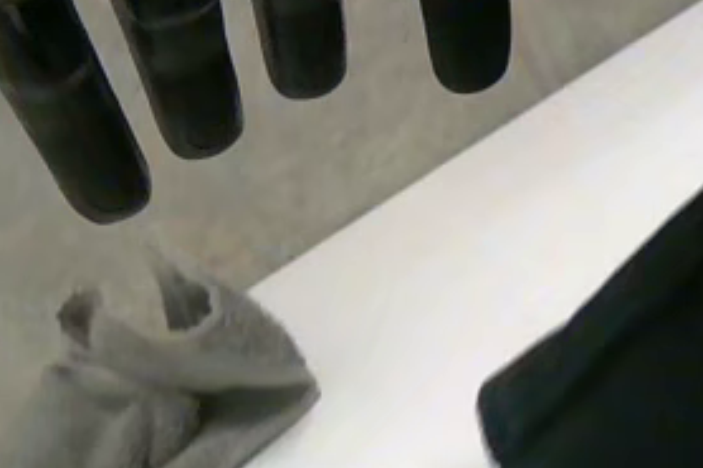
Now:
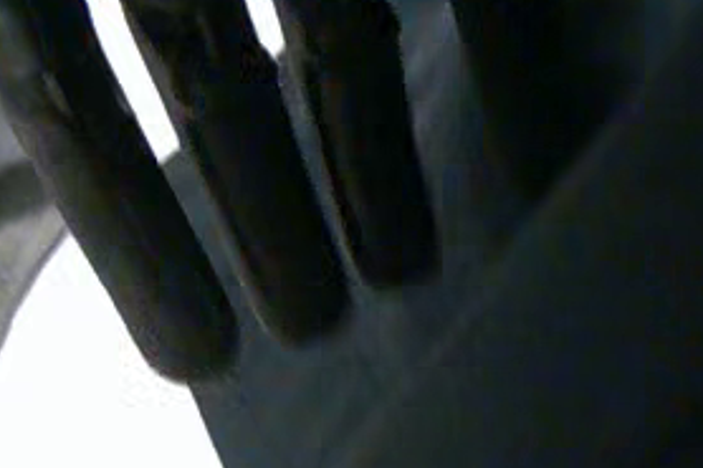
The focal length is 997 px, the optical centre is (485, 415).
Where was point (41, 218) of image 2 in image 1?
[249, 432]
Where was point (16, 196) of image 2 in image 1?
[238, 412]
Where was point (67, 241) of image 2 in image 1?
[265, 453]
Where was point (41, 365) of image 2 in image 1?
out of view
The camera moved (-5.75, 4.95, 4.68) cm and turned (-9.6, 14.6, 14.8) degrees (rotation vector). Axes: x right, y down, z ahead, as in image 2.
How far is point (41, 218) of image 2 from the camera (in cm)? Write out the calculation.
In image 1: (249, 432)
Lens distortion: small
With the camera's turn undone = (249, 432) rotated by (9.6, -14.6, -14.8) degrees = (-52, 360)
Shift in y = 360 - 218 = 142 px
Pixels from centre = 360 - 415 = -55 px
Depth = (focal length * move down - pixels from centre * move ahead) / shift = (997 * 4.95 - (-55) * 4.68) / 142 = (4935.15 - (-257.4)) / 142 = 5192.55 / 142 = 36.6 cm
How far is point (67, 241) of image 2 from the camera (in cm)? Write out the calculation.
In image 1: (265, 453)
Lens distortion: small
With the camera's turn undone = (265, 453) rotated by (9.6, -14.6, -14.8) degrees = (-26, 378)
Shift in y = 378 - 241 = 137 px
Pixels from centre = 378 - 415 = -37 px
Depth = (focal length * move down - pixels from centre * move ahead) / shift = (997 * 4.95 - (-37) * 4.68) / 137 = (4935.15 - (-173.16)) / 137 = 5108.31 / 137 = 37.3 cm
